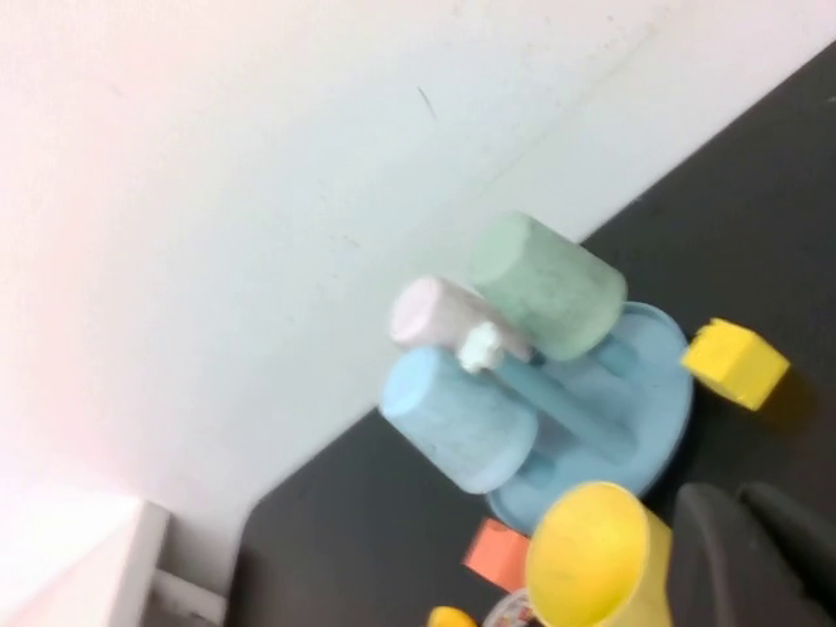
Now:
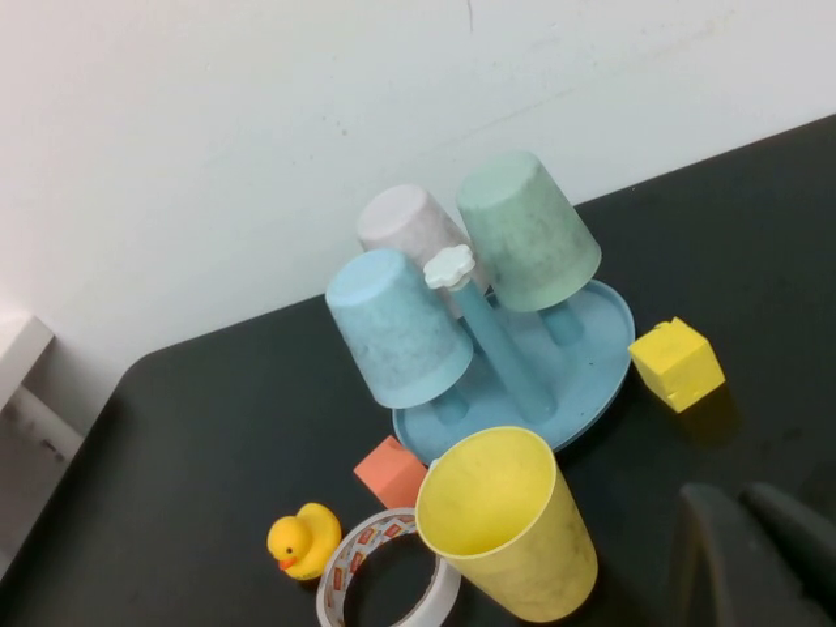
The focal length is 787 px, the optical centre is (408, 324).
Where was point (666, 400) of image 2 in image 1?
[739, 401]
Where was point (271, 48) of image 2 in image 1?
[265, 199]
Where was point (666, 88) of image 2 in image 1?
[635, 99]
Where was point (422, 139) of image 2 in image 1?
[427, 225]
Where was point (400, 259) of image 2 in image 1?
[435, 353]
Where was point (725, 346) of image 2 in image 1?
[779, 329]
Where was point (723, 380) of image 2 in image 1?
[787, 365]
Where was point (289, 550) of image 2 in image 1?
out of view
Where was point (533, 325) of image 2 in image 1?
[588, 365]
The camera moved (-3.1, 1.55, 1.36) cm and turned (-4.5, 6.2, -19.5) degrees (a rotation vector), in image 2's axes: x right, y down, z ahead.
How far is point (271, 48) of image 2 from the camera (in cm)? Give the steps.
Match in image 1: (265, 199)
Lens distortion: small
Without the rotation = (265, 199) rotated by (4.5, -6.2, 19.5) degrees = (236, 75)
Disparity in x = 236 - 271 = -35 px
Pixels from centre = 236 - 408 = -172 px
Depth = (focal length × move right - pixels from centre × move ahead) / disparity = (787 × (-3.1) - (-172) × 1.36) / (-35) = (-2439.7 - (-233.92)) / (-35) = -2205.78 / (-35) = 63.0 cm
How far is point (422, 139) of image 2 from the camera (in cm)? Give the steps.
Match in image 1: (427, 225)
Lens distortion: small
Without the rotation = (427, 225) rotated by (4.5, -6.2, 19.5) degrees = (386, 160)
Disparity in x = 386 - 422 = -36 px
Pixels from centre = 386 - 408 = -22 px
Depth = (focal length × move right - pixels from centre × move ahead) / disparity = (787 × (-3.1) - (-22) × 1.36) / (-36) = (-2439.7 - (-29.92)) / (-36) = -2409.78 / (-36) = 66.9 cm
